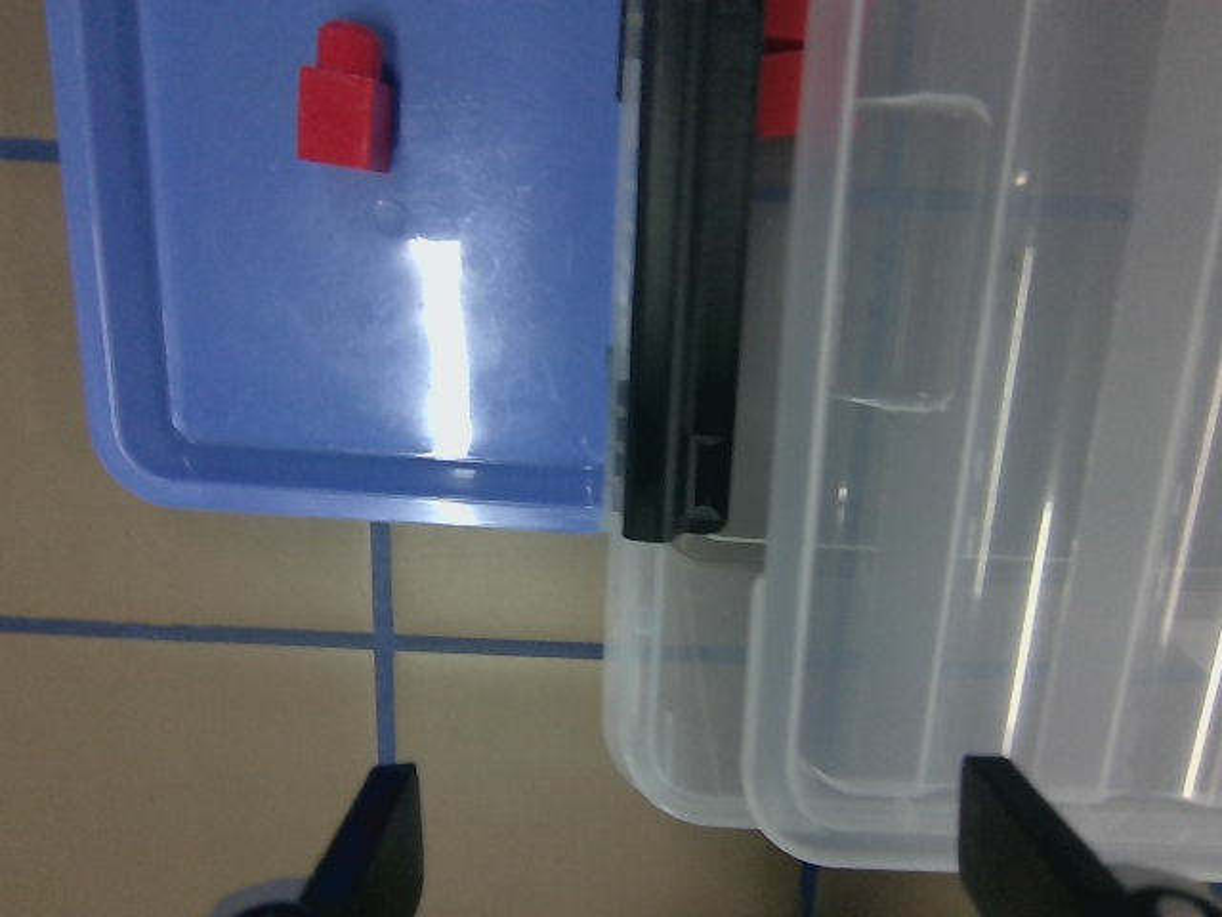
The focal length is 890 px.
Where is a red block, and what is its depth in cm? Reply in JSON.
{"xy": [346, 104], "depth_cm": 36.1}
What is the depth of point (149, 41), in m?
0.37
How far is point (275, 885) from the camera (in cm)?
48.3
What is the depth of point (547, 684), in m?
0.46
